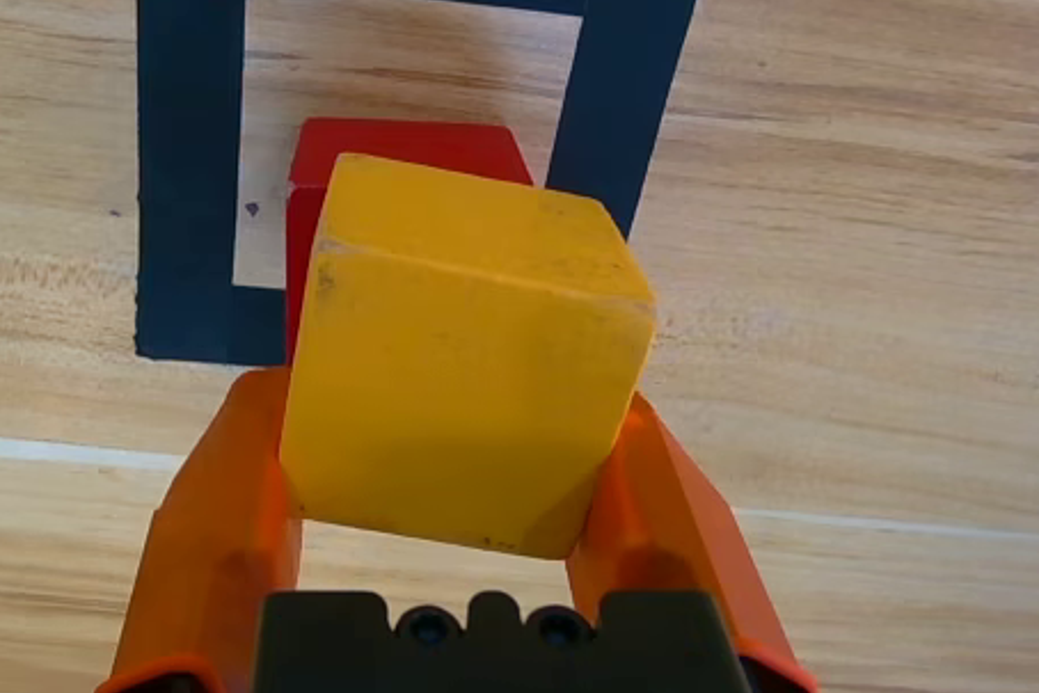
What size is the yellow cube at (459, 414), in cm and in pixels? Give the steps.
True size ≈ 5.2 cm
Edge pixels: (437, 539), (502, 184)
Size in the image = √((502 − 437)² + (539 − 184)²) = 361 px
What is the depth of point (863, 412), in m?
0.212
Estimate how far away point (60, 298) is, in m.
0.193
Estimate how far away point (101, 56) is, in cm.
16.8
